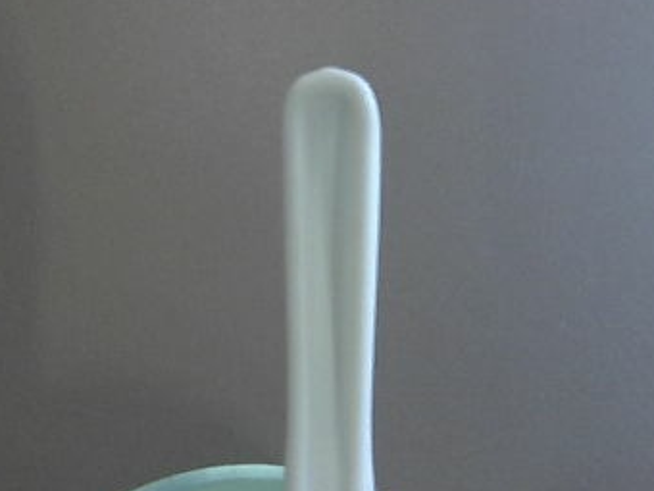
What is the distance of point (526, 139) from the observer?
0.999ft

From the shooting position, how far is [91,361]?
0.789 ft

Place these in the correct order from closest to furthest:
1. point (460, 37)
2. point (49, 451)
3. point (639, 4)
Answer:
point (49, 451)
point (460, 37)
point (639, 4)

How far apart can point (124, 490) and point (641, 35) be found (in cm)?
23.9

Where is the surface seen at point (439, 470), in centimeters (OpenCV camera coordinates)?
(3.2, 6.4, 26.7)

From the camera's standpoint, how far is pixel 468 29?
30.8 cm

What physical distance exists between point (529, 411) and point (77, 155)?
0.155 m

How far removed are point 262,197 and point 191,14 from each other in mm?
63

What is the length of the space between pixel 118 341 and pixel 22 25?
98 millimetres

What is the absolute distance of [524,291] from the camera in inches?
11.43

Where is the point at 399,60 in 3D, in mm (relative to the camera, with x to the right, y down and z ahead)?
(24, -61, 296)

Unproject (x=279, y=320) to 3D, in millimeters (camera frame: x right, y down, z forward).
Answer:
(-14, 22, 261)

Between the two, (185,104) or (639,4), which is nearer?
(185,104)

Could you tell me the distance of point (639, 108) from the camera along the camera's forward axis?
324 mm

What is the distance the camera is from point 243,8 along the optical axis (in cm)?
28.1

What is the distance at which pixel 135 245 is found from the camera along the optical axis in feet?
0.826

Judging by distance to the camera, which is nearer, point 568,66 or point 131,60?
point 131,60

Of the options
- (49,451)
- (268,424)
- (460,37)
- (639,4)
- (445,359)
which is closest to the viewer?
(49,451)

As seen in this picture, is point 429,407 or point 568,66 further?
point 568,66

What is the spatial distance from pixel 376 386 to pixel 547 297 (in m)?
0.066

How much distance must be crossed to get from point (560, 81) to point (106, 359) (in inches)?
7.14

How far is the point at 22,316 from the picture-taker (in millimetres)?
237

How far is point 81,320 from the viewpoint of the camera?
0.242 m
